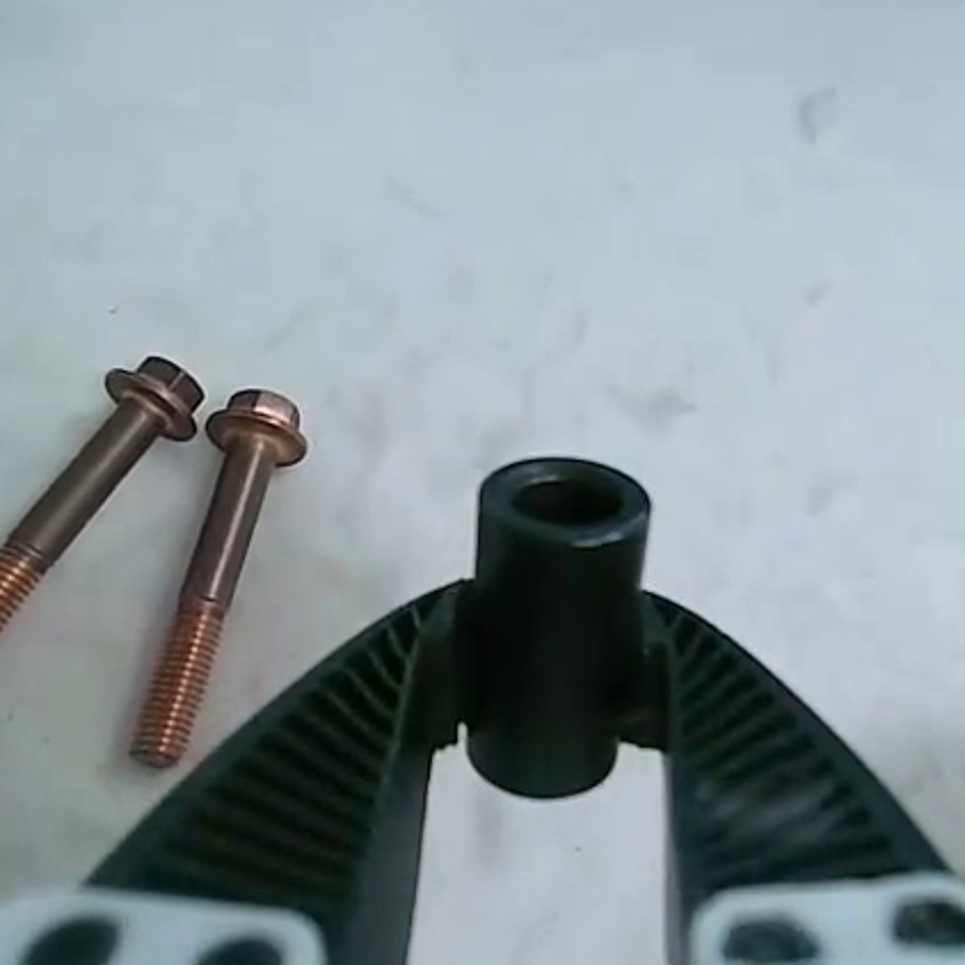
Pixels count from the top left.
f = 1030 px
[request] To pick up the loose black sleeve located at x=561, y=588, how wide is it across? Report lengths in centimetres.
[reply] about 2.3 cm
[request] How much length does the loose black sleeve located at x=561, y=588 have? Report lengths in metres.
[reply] about 0.042 m
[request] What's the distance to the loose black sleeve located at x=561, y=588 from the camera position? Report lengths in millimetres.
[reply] about 116 mm
